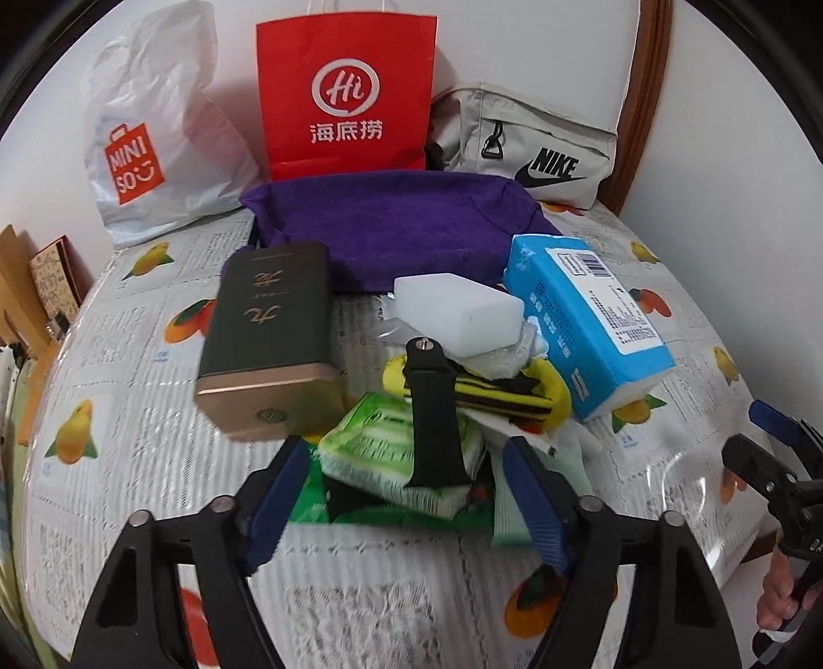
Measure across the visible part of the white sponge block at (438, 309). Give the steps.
Real span ≈ 8.7 cm
Edge pixels: (394, 293), (518, 338)
Span in the image = √((518 − 394)² + (338 − 293)²) = 132 px
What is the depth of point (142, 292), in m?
0.257
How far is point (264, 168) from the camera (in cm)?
37.6
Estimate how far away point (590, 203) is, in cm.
46.7
